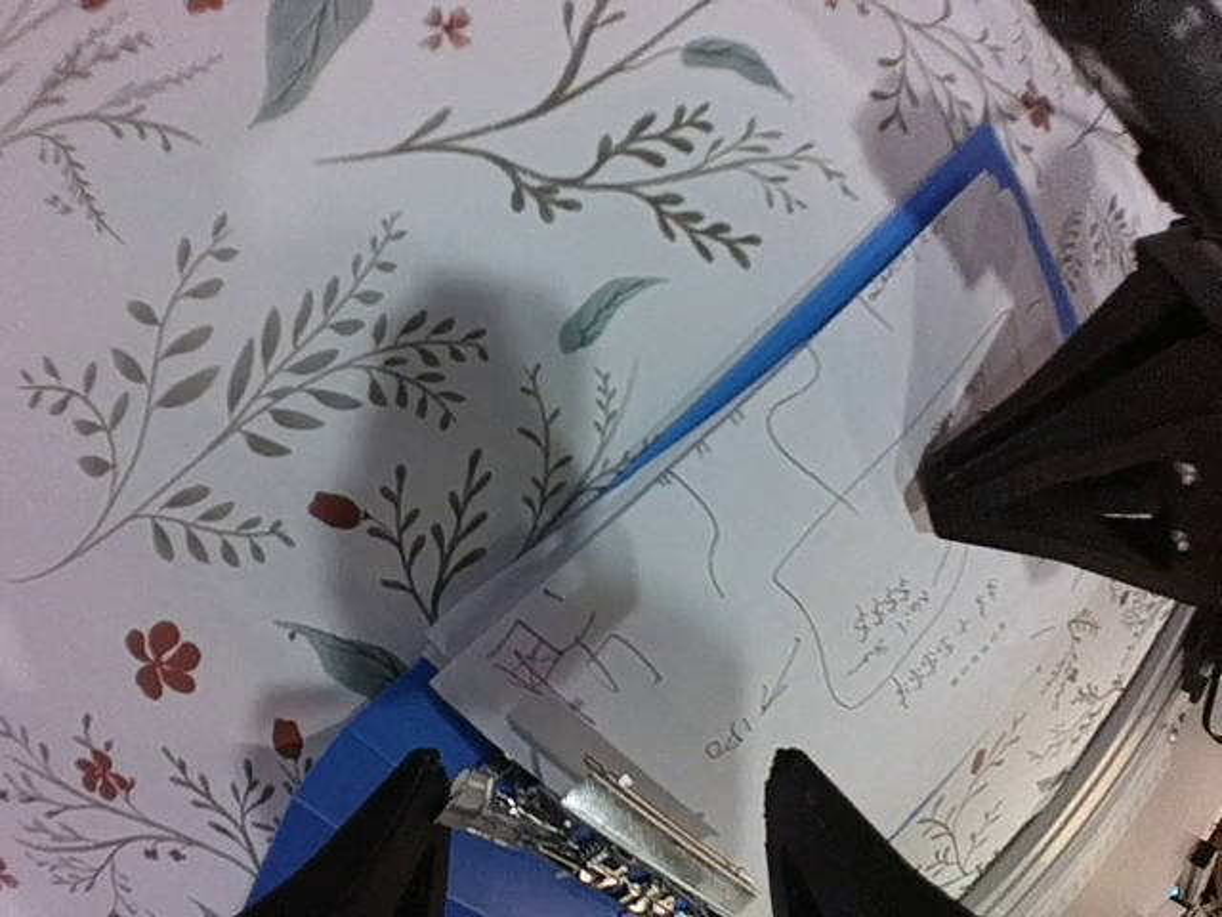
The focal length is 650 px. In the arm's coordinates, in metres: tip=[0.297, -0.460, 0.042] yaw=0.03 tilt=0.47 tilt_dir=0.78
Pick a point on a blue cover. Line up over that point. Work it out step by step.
Blue cover: at (493, 883)
Where the gripper would land: (552, 698)
Gap right in the picture ≈ -0.015 m
Gap up in the picture ≈ -0.048 m
Picture right, in the arm's axes = (cos(yaw), sin(yaw)) = (cos(0.03), sin(0.03)) = (1.000, 0.030)
Picture up, in the arm's axes = (-sin(yaw), cos(yaw)) = (-0.030, 1.000)
Move = gap right · picture right + gap up · picture up = -0.015 · (1.000, 0.030) + (-0.048) · (-0.030, 1.000) = (-0.014, -0.048) m
New position = tip + move = (0.297, -0.460) + (-0.014, -0.048) = (0.283, -0.508) m
Length of the move = √((-0.014)² + (-0.048)²) = 0.050 m
Lined up already (within 0.02 m)? 0.050 ≥ 0.02, so no
